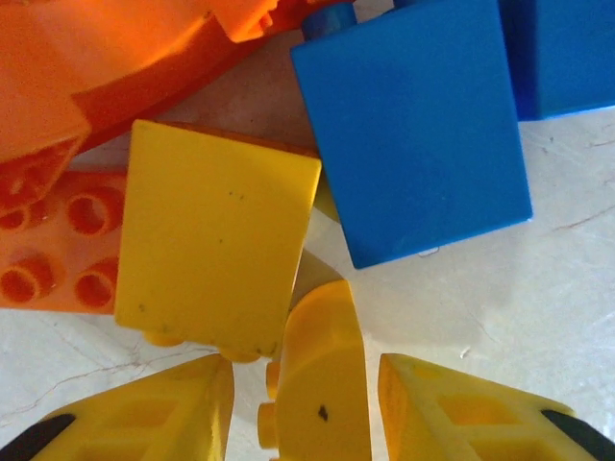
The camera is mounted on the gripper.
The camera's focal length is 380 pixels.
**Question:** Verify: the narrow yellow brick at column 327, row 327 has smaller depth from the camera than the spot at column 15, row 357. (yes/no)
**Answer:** Yes

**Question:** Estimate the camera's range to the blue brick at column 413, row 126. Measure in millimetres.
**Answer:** 60 millimetres

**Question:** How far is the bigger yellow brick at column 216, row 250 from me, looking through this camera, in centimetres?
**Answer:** 6.6 centimetres

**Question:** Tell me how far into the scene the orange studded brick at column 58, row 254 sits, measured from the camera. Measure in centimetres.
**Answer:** 7.8 centimetres

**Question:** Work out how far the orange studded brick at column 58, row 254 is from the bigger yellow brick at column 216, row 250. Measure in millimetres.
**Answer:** 38 millimetres

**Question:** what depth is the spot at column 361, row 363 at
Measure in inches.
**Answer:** 2.8 inches

